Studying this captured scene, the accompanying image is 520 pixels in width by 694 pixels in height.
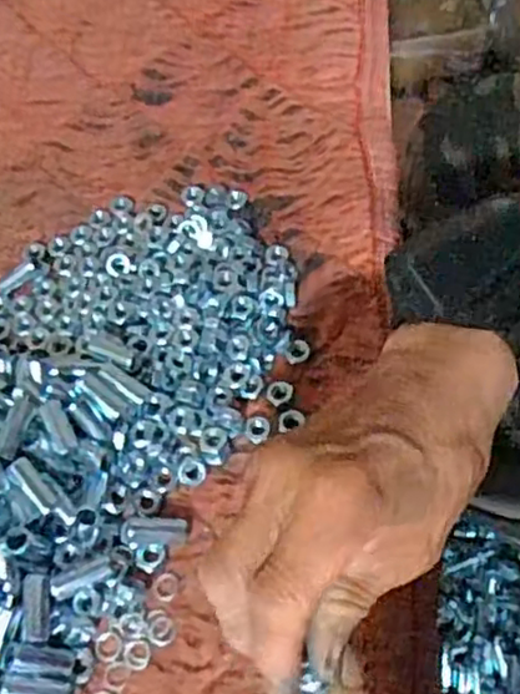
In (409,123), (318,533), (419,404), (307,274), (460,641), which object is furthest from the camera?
(409,123)

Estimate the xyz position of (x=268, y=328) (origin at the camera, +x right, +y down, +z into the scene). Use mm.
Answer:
(5, -12, 500)

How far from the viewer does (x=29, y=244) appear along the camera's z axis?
55.0cm

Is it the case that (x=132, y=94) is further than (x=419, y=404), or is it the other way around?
(x=132, y=94)

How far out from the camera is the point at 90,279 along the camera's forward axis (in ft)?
1.726

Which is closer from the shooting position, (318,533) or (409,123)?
(318,533)

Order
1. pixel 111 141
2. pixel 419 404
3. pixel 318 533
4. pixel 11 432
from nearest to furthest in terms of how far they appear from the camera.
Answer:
1. pixel 318 533
2. pixel 419 404
3. pixel 11 432
4. pixel 111 141

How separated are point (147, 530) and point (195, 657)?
7.0 cm

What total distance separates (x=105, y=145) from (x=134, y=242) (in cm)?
10.5

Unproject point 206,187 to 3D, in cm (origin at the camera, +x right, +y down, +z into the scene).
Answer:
(-3.9, -11.6, 56.5)

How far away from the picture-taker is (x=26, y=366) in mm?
465

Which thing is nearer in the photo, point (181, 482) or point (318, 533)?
point (318, 533)

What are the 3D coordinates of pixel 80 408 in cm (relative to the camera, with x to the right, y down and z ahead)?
(-10.4, 3.5, 45.6)

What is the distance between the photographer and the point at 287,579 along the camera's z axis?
0.284 meters

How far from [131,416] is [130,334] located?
0.192 ft

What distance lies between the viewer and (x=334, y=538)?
0.284 metres

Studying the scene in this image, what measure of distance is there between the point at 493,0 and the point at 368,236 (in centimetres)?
88.0

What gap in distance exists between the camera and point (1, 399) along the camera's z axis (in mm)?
455

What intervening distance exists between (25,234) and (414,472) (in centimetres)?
36.7

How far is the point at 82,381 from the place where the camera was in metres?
0.461

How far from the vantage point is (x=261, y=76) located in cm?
61.1

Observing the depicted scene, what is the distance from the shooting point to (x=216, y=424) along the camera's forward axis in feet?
1.552
